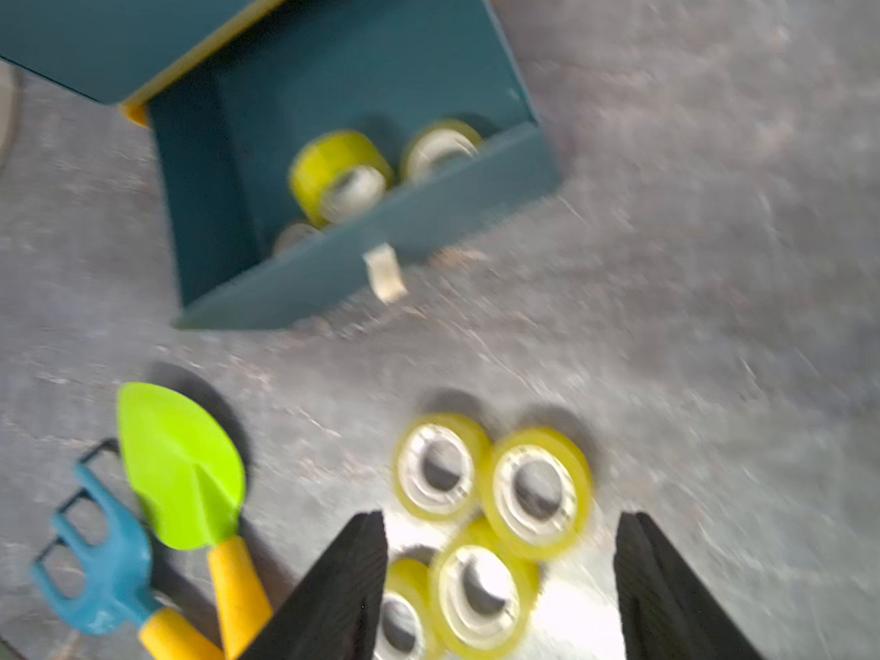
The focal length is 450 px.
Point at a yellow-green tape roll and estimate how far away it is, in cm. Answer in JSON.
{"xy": [341, 174], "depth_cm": 21.5}
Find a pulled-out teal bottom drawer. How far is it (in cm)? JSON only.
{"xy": [382, 54], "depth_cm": 26.7}
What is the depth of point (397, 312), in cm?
24.5
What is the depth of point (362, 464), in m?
0.24
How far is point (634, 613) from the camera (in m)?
0.08
